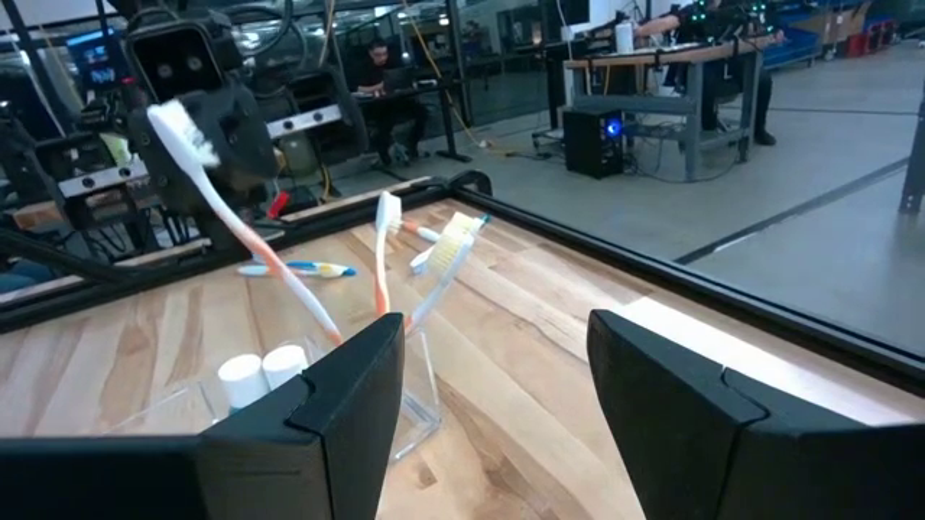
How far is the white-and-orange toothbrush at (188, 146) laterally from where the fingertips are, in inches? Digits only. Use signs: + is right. -5
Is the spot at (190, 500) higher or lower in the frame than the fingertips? lower
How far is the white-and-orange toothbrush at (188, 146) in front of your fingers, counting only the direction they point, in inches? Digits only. 5
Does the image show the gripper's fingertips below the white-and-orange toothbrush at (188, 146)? yes
